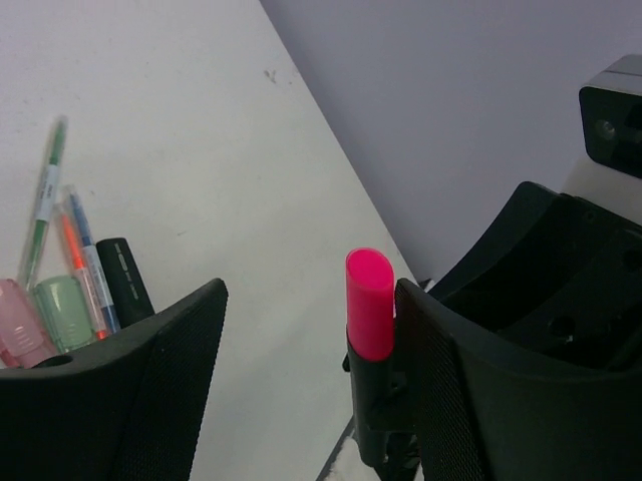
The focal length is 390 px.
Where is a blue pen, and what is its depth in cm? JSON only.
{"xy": [76, 209], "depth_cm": 30.0}
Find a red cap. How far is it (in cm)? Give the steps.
Pixel: (368, 268)
Edge pixels: (370, 249), (370, 360)
Size in the image = 360 - 249 = 111 px
Actual size ≈ 4.2 cm
Depth = focal length * actual size / size in the image = 390 * 4.2 / 111 = 14.8 cm
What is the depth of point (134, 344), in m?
0.09
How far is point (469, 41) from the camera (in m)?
0.59
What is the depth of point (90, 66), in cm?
36.1
